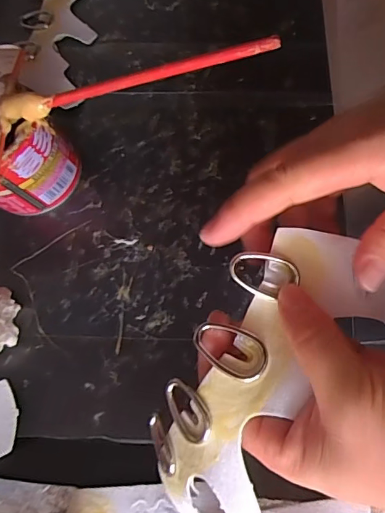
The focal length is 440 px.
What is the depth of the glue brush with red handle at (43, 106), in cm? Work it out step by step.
Edges: (0, 121), (277, 37)
True span ≈ 14.5 cm
Span in pixels = √((277 − 0)² + (121 − 37)²) = 289 px
Depth = focal length × true span / span in pixels = 440 × 14.5 / 289 = 22.1 cm
